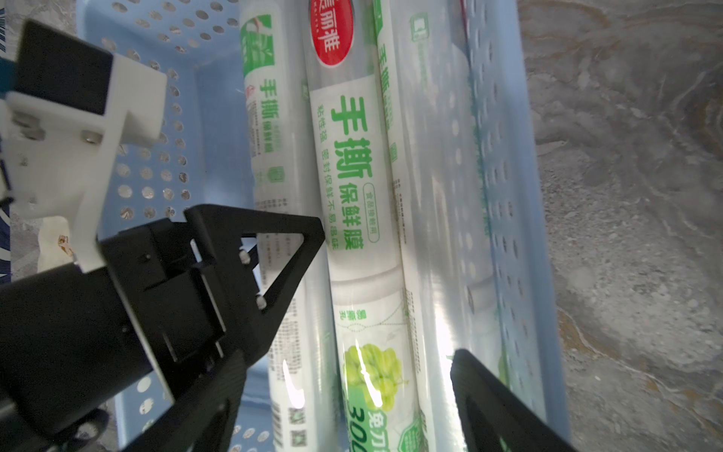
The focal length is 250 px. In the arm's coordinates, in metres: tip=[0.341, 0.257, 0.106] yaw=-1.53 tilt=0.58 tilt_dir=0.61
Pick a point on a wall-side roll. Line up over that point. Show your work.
Wall-side roll: pixel (430, 196)
Where the gripper would land: (384, 320)
Offset right in the picture ≈ 0.026 m
Offset up in the picture ≈ 0.065 m
Picture right, in the arm's axes = (cos(yaw), sin(yaw)) = (cos(-1.53), sin(-1.53)) = (0.041, -0.999)
Picture up, in the arm's axes = (-sin(yaw), cos(yaw)) = (0.999, 0.041)
Move = offset right * picture right + offset up * picture up = 0.026 * (0.041, -0.999) + 0.065 * (0.999, 0.041) = (0.066, -0.023) m
New position = tip + move = (0.341, 0.257) + (0.066, -0.023) = (0.407, 0.234) m
Length of the move = sqrt(0.066^2 + (-0.023)^2) = 0.070 m
Lined up already (within 0.02 m)? 0.070 >= 0.02, so no
